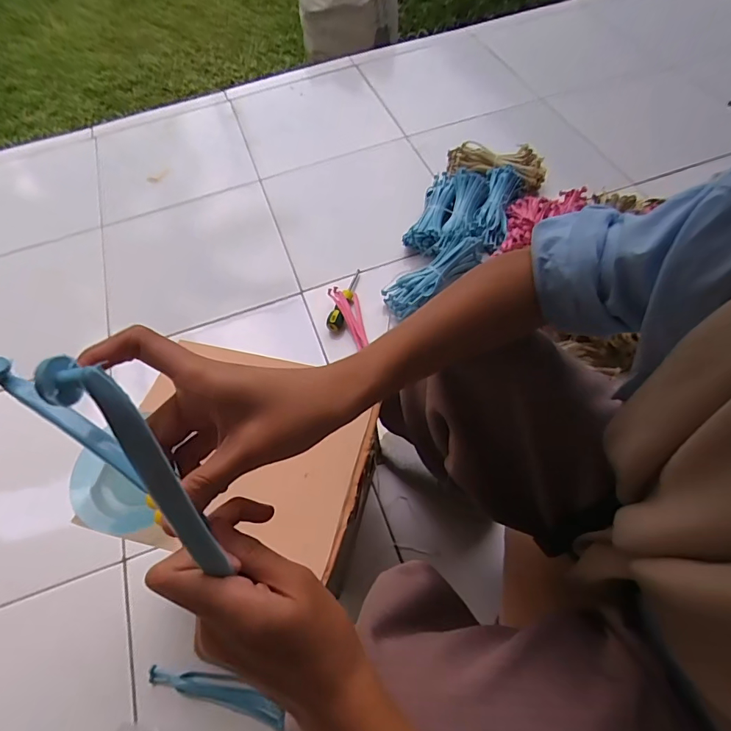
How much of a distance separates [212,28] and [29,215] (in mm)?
1244

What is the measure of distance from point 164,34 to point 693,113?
2.035 m

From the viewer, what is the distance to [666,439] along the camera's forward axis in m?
0.235

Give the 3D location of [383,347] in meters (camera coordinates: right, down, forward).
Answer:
(0.010, -0.010, 0.263)

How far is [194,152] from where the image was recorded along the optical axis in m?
1.304

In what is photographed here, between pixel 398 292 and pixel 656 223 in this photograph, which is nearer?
pixel 656 223

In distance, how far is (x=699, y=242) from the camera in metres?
0.227

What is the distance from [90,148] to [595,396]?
4.691ft

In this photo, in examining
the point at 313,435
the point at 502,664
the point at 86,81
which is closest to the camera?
the point at 313,435

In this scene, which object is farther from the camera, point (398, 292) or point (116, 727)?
point (398, 292)

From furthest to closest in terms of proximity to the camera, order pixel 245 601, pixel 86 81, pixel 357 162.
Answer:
pixel 86 81
pixel 357 162
pixel 245 601

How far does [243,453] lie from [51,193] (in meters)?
1.459

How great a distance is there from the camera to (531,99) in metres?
1.162

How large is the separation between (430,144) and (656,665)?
3.645ft

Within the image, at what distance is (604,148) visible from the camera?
1.385 metres

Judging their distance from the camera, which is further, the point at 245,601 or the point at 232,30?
the point at 232,30

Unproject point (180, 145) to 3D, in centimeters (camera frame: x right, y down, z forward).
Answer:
(-53.0, -63.0, 129.4)

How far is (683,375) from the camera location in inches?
8.77

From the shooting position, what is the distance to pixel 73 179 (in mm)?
1286

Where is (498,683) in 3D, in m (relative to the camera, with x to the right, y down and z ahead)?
(0.084, 0.199, 0.283)

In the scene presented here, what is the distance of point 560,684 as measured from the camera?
0.307m

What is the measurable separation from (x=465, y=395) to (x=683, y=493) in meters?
0.193

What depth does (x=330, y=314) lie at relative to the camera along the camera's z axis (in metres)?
0.846
